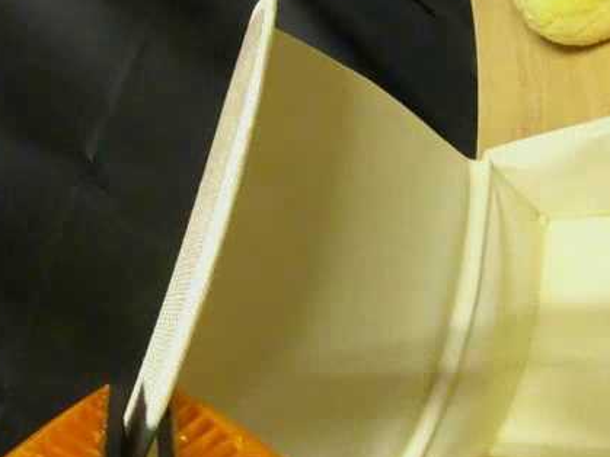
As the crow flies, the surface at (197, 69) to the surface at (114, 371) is 502 millimeters.
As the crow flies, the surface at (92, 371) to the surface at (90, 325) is 73 millimeters.
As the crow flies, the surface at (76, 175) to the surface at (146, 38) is 252 millimeters.
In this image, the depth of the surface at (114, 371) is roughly 567 millimeters.
